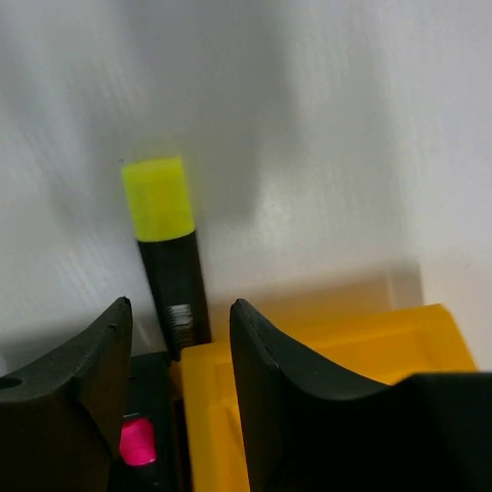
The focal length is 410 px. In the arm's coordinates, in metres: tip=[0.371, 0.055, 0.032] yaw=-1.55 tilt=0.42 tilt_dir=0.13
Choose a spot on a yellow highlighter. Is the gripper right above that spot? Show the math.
Yellow highlighter: pixel (160, 220)
Going straight down, the gripper lands at: (184, 262)
Offset right in the image: about -0.011 m
Offset up in the image: about 0.020 m
Image right, in the arm's axes = (cos(yaw), sin(yaw)) = (cos(-1.55), sin(-1.55)) = (0.021, -1.000)
Image up, in the arm's axes = (-sin(yaw), cos(yaw)) = (1.000, 0.021)
Move = offset right * image right + offset up * image up = -0.011 * (0.021, -1.000) + 0.020 * (1.000, 0.021) = (0.020, 0.011) m
New position = tip + move = (0.371, 0.055) + (0.020, 0.011) = (0.391, 0.066) m
Distance to move = sqrt(0.020^2 + 0.011^2) = 0.023 m
Lined up (within 0.02 m)? 0.023 >= 0.02, so no
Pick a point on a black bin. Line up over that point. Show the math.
Black bin: pixel (156, 377)
Going straight down, the gripper lands at: (184, 262)
Offset right in the image: about -0.012 m
Offset up in the image: about -0.048 m
Image right, in the arm's axes = (cos(yaw), sin(yaw)) = (cos(-1.55), sin(-1.55)) = (0.021, -1.000)
Image up, in the arm's axes = (-sin(yaw), cos(yaw)) = (1.000, 0.021)
Move = offset right * image right + offset up * image up = -0.012 * (0.021, -1.000) + (-0.048) * (1.000, 0.021) = (-0.048, 0.011) m
New position = tip + move = (0.371, 0.055) + (-0.048, 0.011) = (0.323, 0.066) m
Distance to move = sqrt((-0.048)^2 + 0.011^2) = 0.049 m
Lined up to begin with (within 0.02 m)? 0.049 >= 0.02, so no
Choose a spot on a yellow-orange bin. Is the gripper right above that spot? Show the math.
Yellow-orange bin: pixel (355, 353)
Going straight down, the gripper lands at: (184, 262)
Offset right in the image: about 0.074 m
Offset up in the image: about -0.031 m
Image right, in the arm's axes = (cos(yaw), sin(yaw)) = (cos(-1.55), sin(-1.55)) = (0.021, -1.000)
Image up, in the arm's axes = (-sin(yaw), cos(yaw)) = (1.000, 0.021)
Move = offset right * image right + offset up * image up = 0.074 * (0.021, -1.000) + (-0.031) * (1.000, 0.021) = (-0.029, -0.075) m
New position = tip + move = (0.371, 0.055) + (-0.029, -0.075) = (0.342, -0.020) m
Distance to move = sqrt((-0.029)^2 + (-0.075)^2) = 0.080 m
Lined up (within 0.02 m)? 0.080 >= 0.02, so no
